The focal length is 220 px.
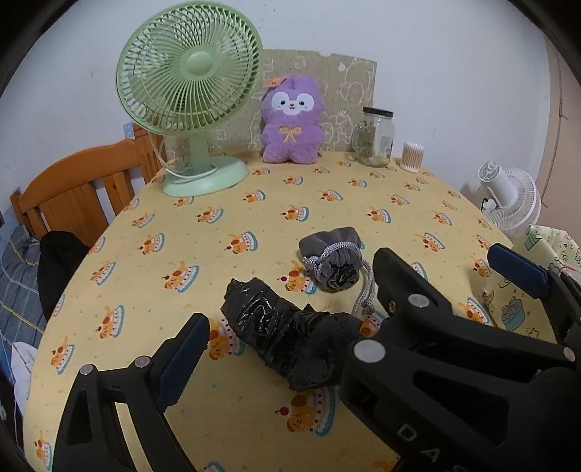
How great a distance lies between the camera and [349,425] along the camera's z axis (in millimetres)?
107

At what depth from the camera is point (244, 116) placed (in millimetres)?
476

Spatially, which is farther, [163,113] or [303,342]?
[163,113]

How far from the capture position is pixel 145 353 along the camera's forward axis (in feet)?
0.45

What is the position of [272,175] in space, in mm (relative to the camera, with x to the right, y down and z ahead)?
(-38, -148, 403)

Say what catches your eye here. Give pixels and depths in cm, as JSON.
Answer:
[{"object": "yellow cake-print tablecloth", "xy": [225, 218], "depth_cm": 28.6}]

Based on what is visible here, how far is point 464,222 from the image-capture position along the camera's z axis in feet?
0.99

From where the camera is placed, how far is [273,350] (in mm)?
127

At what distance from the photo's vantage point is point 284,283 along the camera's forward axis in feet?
0.66

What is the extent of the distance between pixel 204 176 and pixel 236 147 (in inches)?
8.83

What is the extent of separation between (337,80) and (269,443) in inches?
25.85

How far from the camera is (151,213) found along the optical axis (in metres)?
0.30

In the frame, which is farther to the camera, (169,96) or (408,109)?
(408,109)

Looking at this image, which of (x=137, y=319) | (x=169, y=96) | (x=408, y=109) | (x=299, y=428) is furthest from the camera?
(x=408, y=109)

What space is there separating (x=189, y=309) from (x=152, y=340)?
0.04 m

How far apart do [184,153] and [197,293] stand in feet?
1.61

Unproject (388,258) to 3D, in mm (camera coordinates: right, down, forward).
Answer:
(42, 2, 93)

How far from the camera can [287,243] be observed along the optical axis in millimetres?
246
